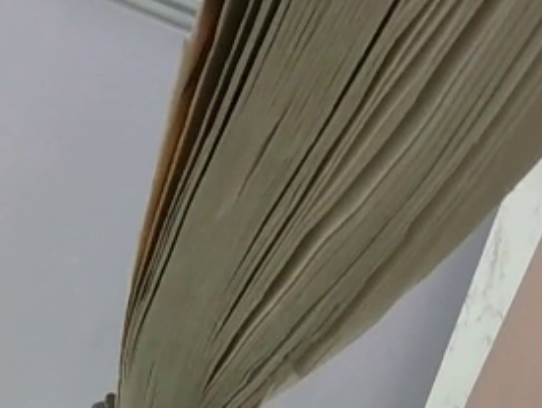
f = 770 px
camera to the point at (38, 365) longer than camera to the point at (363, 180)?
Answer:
yes
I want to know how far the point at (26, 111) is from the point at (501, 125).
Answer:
roughly 908 millimetres
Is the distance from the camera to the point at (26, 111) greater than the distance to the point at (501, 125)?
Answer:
yes
